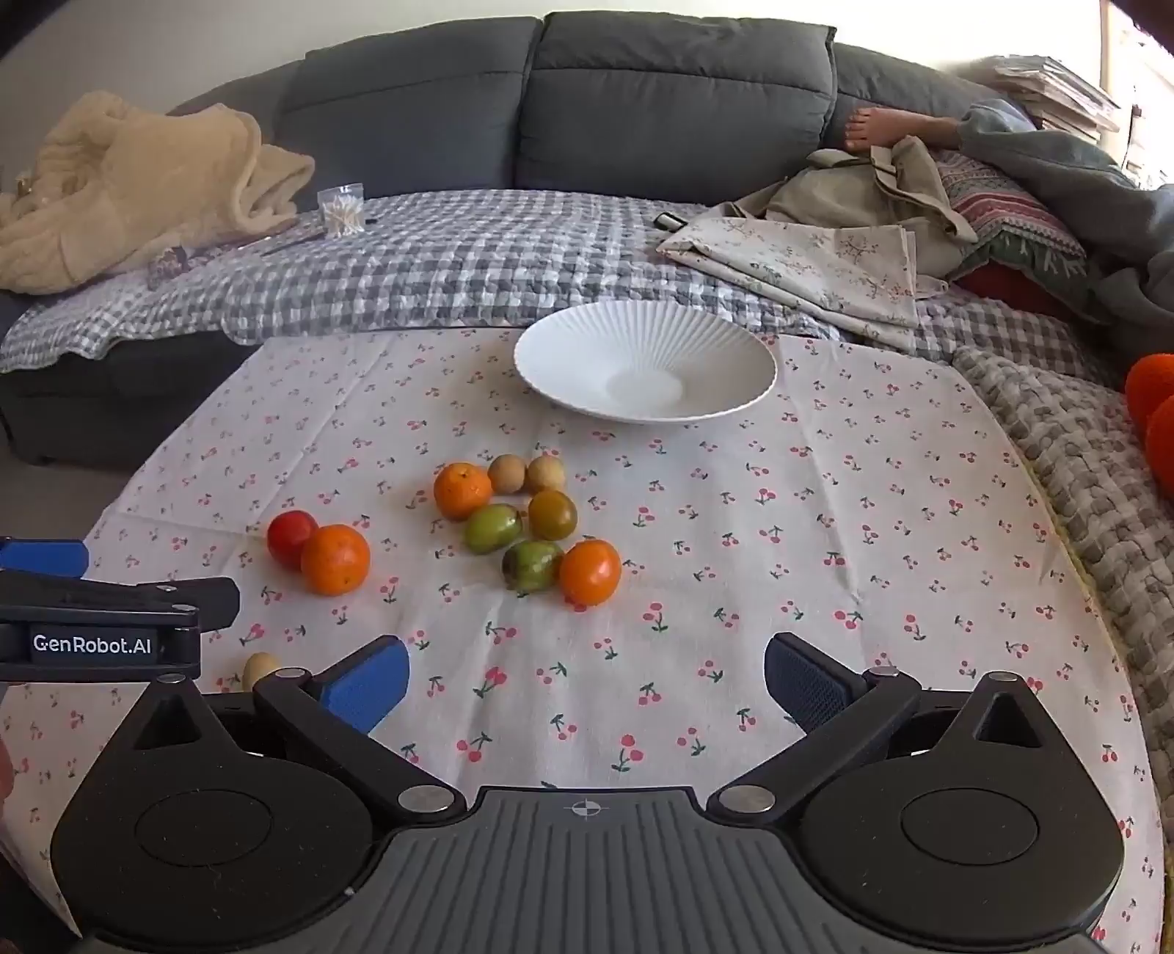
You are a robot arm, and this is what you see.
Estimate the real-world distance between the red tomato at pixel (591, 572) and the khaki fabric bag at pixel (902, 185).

Around 79.6 centimetres, point to point.

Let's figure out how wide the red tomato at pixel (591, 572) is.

I'd say 3.4 centimetres.

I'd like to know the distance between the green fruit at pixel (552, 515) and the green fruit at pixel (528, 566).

approx 4.5 centimetres

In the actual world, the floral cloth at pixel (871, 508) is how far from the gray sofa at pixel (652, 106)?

Approximately 87.4 centimetres.

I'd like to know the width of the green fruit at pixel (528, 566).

My estimate is 3.2 centimetres.

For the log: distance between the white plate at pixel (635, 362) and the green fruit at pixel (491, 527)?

Straight line: 24.6 centimetres.

